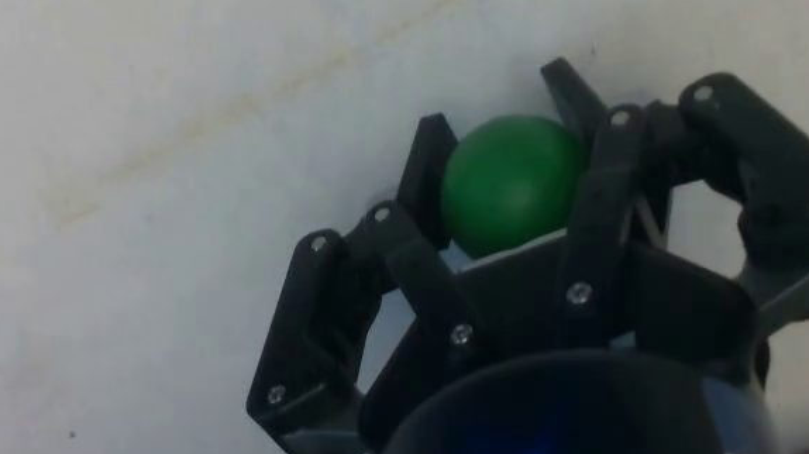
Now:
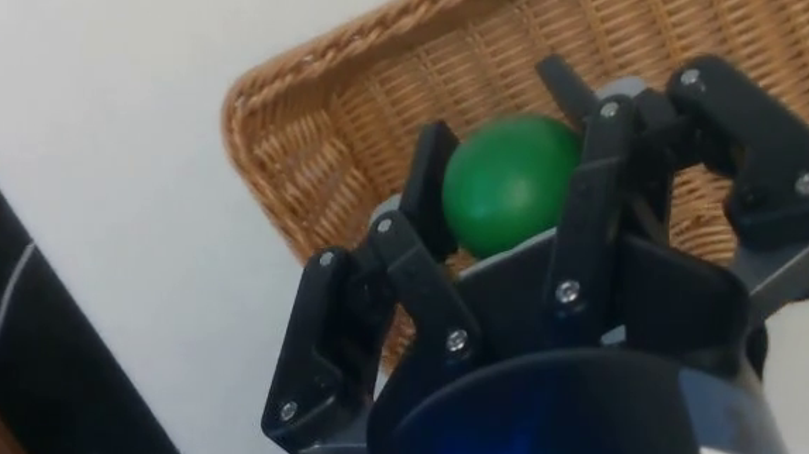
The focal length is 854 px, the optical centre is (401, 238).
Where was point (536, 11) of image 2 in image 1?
out of view
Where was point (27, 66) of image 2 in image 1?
out of view
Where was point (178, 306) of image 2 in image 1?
out of view
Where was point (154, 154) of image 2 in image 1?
out of view
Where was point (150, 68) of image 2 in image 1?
out of view
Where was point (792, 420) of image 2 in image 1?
out of view
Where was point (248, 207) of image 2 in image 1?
out of view
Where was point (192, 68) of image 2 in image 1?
out of view
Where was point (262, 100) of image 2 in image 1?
out of view
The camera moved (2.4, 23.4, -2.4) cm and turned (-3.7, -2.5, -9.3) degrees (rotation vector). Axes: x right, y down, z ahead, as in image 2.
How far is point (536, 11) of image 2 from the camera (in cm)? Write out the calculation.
Same point in image 1: out of view, so can't triangulate
Depth ≈ 38.4 cm
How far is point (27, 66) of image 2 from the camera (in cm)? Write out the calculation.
Same point in image 1: out of view, so can't triangulate
Depth ≈ 49.2 cm
